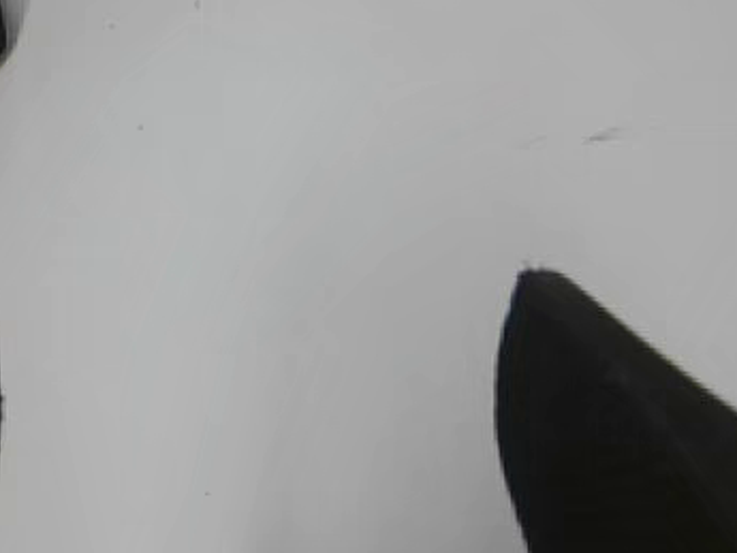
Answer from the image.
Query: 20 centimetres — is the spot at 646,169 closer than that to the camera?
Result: No
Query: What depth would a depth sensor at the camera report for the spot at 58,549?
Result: 32.1 centimetres
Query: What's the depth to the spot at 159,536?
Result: 32.3 centimetres
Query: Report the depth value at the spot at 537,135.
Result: 38.7 centimetres
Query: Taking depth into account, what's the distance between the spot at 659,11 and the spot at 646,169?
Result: 7.4 centimetres
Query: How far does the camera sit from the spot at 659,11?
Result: 41.3 centimetres
